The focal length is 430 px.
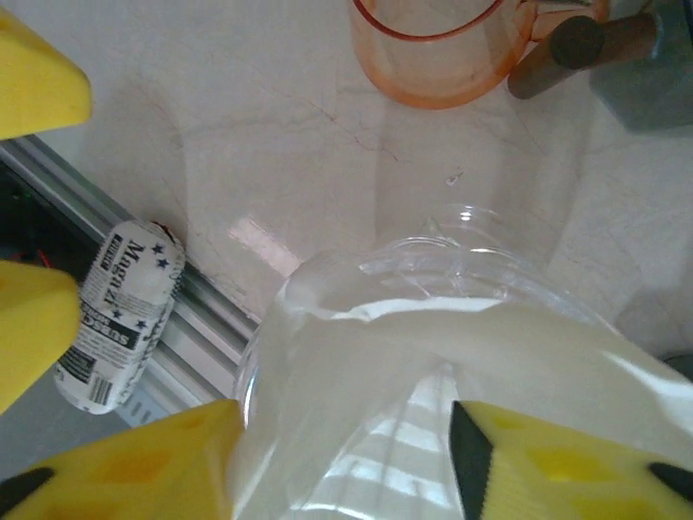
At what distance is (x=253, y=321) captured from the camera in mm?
324

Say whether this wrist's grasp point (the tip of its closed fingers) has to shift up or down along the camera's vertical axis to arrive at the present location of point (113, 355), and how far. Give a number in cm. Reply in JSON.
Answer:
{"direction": "down", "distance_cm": 3.5}

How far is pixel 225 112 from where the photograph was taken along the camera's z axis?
0.30 metres

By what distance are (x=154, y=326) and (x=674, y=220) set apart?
34.8 centimetres

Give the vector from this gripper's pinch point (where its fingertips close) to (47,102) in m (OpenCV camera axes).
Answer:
(-0.094, -0.085, 0.040)

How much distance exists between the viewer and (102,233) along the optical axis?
1.138 ft

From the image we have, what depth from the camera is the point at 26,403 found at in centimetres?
40.3

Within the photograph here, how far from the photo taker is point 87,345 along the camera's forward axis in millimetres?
316

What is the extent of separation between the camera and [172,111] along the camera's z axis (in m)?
0.31

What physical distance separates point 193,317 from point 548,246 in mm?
263

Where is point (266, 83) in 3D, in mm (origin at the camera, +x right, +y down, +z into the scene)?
(-51, -122, 291)

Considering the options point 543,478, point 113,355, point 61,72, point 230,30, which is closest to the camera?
point 543,478

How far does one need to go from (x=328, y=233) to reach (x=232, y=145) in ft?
0.31

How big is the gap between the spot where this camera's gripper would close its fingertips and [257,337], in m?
0.24

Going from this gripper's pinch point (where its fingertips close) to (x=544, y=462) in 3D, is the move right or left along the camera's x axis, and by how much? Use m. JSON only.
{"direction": "right", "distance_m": 0.032}

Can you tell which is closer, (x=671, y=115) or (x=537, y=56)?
(x=537, y=56)

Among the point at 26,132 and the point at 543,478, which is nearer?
the point at 543,478

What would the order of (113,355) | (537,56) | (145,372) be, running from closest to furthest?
(537,56)
(113,355)
(145,372)

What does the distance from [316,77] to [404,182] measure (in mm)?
91

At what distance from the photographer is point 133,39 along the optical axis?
1.027ft

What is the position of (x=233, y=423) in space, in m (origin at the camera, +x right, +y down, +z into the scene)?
(-0.022, 0.033, 0.085)

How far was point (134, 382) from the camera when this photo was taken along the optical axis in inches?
13.41

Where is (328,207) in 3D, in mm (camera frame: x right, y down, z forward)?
(-9, -37, 293)

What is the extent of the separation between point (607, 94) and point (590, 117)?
14 millimetres

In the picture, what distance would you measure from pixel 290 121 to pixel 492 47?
134 mm

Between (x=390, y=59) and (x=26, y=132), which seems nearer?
(x=26, y=132)

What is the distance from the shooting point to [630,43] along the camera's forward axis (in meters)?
0.17
